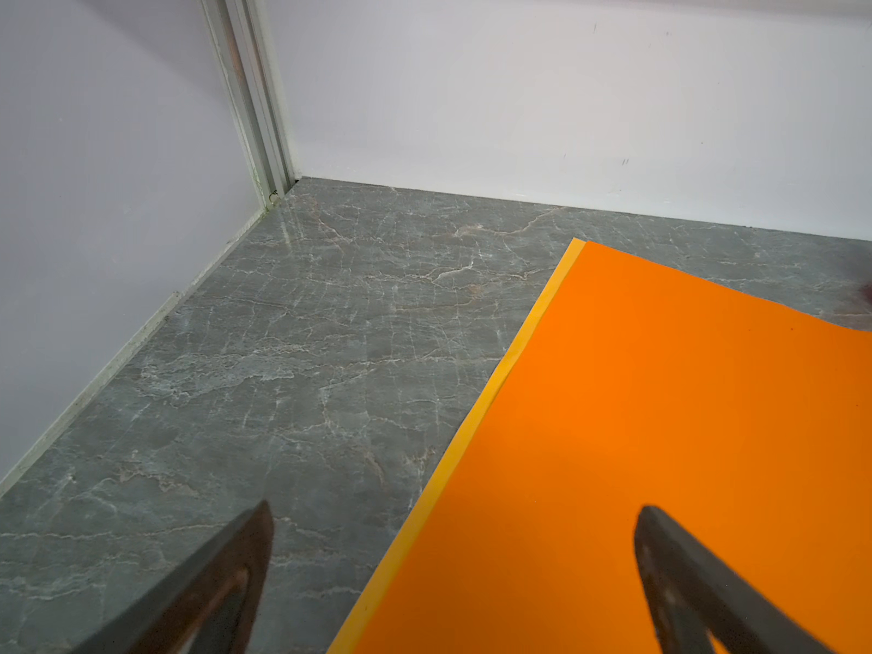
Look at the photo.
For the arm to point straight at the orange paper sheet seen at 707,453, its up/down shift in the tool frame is 6.8 centimeters down.
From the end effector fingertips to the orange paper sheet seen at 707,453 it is 19.0 centimeters.
